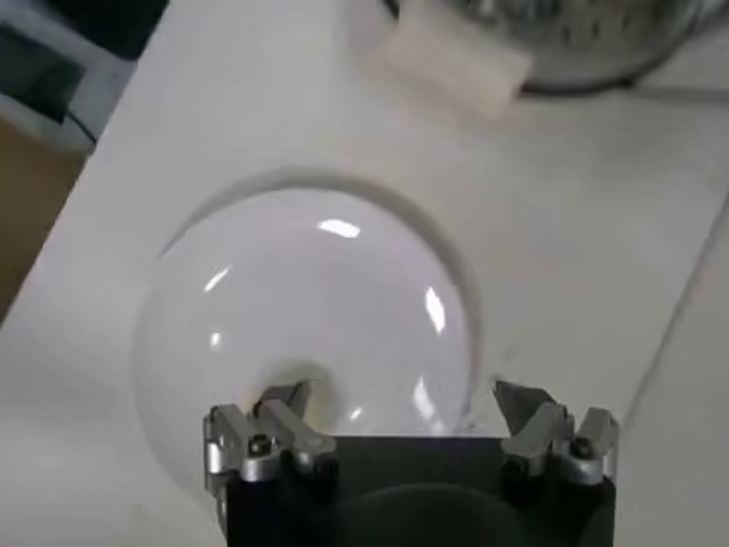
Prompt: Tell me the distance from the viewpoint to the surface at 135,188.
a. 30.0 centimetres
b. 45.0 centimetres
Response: b.

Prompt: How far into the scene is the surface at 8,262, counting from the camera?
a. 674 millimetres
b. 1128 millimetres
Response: b.

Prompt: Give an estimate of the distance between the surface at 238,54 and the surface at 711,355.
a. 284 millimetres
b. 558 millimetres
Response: b.

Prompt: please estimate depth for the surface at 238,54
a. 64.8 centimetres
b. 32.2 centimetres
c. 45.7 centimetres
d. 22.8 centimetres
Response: c.

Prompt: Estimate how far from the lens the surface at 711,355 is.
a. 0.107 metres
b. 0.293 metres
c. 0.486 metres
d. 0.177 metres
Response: c.

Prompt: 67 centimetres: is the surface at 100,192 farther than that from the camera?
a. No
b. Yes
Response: a.

